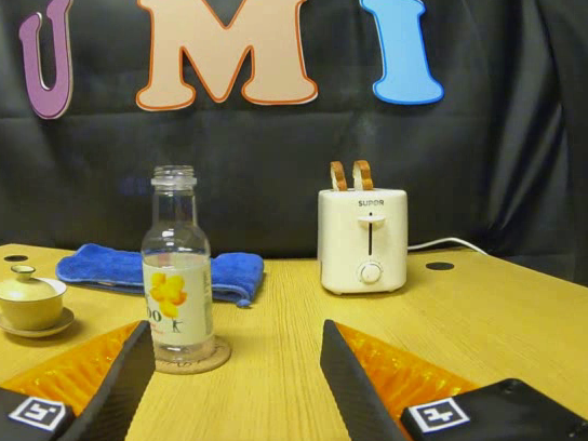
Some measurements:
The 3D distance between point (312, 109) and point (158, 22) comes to 423 millimetres.
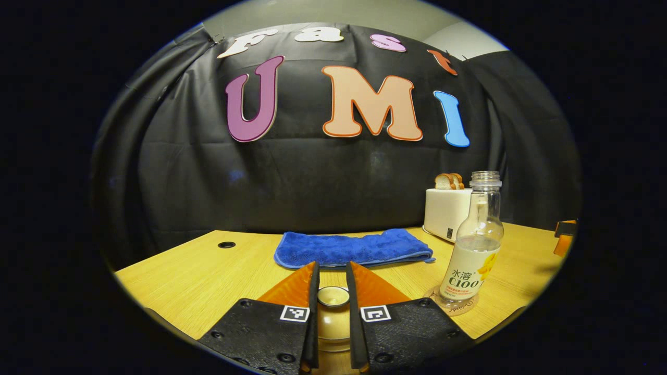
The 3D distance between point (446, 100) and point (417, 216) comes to 582 millimetres.
